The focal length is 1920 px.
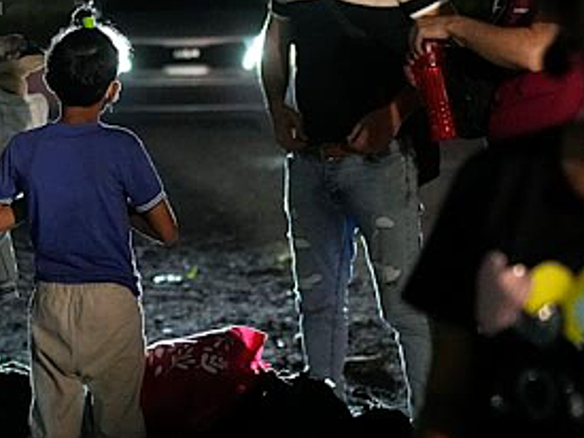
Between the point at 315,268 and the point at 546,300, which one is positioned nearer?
the point at 546,300

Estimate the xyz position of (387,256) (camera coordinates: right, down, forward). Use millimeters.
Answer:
(301, 118, 6097)

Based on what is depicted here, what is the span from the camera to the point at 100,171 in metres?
5.13

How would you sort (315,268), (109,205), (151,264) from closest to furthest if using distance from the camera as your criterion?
1. (109,205)
2. (315,268)
3. (151,264)

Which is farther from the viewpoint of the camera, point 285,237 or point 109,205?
point 285,237

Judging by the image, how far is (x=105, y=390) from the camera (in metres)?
5.22

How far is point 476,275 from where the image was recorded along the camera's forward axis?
2455 mm

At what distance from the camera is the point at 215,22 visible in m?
19.1

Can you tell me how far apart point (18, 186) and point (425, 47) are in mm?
1241

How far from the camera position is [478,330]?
2.47 m

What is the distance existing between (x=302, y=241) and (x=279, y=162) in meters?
9.58

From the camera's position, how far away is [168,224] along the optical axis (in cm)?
522

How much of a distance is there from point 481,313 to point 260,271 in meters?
8.29

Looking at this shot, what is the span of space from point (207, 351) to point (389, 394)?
2.14 m

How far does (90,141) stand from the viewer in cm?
513

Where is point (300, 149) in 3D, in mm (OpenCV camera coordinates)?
(27, -222, 6215)

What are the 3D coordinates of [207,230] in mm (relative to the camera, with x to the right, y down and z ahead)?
(-539, 74, 12197)

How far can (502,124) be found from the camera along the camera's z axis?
5.41 meters

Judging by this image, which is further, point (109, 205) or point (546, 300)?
point (109, 205)

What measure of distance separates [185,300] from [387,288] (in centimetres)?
382

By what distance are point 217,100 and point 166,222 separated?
45.2 feet

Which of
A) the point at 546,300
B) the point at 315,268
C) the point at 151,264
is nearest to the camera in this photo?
the point at 546,300

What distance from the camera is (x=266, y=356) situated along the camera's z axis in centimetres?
838
